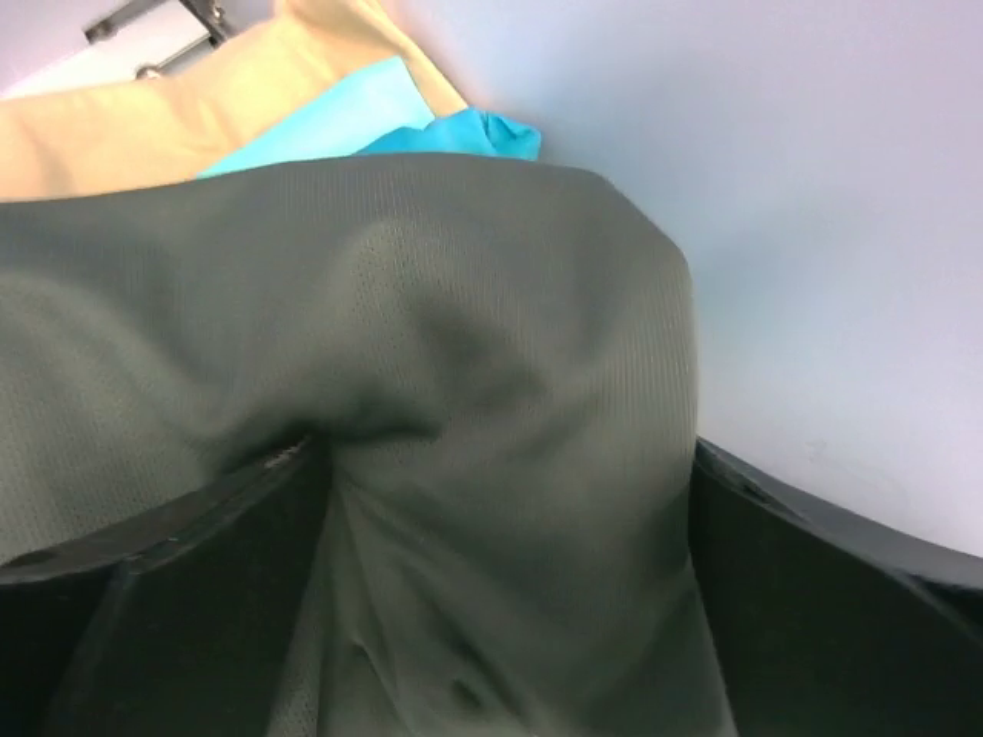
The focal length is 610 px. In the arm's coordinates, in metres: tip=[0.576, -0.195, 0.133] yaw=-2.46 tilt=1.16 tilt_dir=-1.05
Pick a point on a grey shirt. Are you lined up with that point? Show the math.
Grey shirt: pixel (461, 307)
Spot straight below the gripper: (498, 450)
Error right in the picture ≈ -0.018 m
Error up in the picture ≈ 0.025 m
Picture right, in the arm's axes = (cos(yaw), sin(yaw)) = (cos(-2.46), sin(-2.46)) = (-0.777, -0.630)
Picture up, in the arm's axes = (-sin(yaw), cos(yaw)) = (0.630, -0.777)
Move = error right × picture right + error up × picture up = -0.018 × (-0.777, -0.630) + 0.025 × (0.630, -0.777) = (0.030, -0.008) m
Goal = tip + move = (0.576, -0.195) + (0.030, -0.008) = (0.606, -0.203) m
Distance to move = √(0.030² + (-0.008)²) = 0.031 m
Lined up (within 0.02 m)? 0.031 ≥ 0.02, so no
